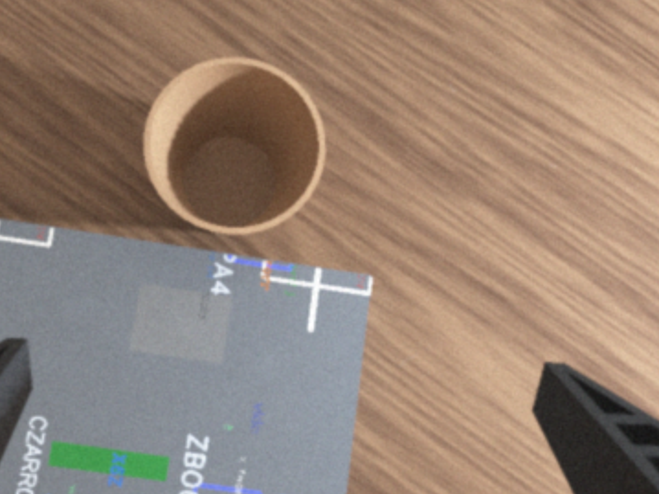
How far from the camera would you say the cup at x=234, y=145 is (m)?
About 0.389 metres.
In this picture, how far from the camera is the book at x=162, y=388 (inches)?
About 13.8 inches.
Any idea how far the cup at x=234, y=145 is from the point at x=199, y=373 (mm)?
About 133 millimetres.
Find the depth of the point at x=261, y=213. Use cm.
About 38.7 centimetres.
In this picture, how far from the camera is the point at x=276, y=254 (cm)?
About 38.9 centimetres.
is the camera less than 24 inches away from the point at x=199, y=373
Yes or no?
Yes.
